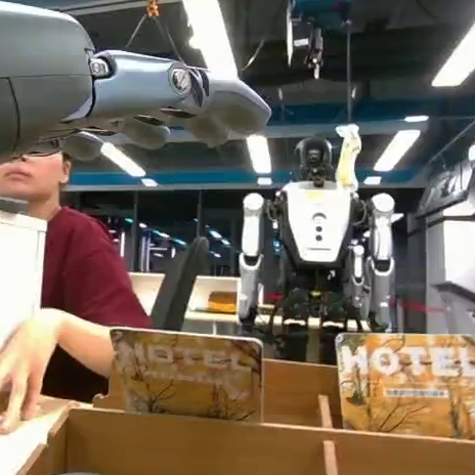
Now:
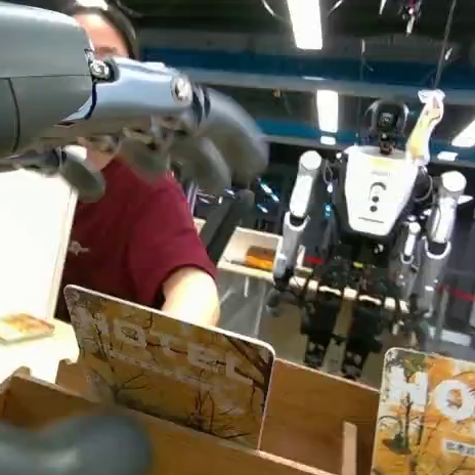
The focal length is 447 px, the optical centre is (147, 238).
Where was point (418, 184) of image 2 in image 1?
[353, 210]
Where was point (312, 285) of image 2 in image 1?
[277, 319]
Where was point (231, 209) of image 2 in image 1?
[191, 258]
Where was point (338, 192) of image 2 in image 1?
[284, 228]
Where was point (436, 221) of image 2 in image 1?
[376, 241]
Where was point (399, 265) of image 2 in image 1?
[353, 287]
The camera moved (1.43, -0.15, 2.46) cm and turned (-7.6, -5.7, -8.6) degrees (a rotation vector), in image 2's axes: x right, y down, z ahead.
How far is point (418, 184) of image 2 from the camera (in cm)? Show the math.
Same point in image 1: (353, 210)
Lens distortion: small
Corrected for the turn = (353, 210) rotated by (7.6, 5.7, 8.6) degrees = (419, 184)
Disparity in x = 419 − 418 = 1 px, too small to triangulate
Depth ≈ 182.6 cm
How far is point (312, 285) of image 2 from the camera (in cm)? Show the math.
Same point in image 1: (277, 319)
Lens distortion: small
Corrected for the turn = (277, 319) rotated by (7.6, 5.7, 8.6) degrees = (314, 283)
Disparity in x = 314 − 312 = 2 px, too small to triangulate
Depth ≈ 202.8 cm
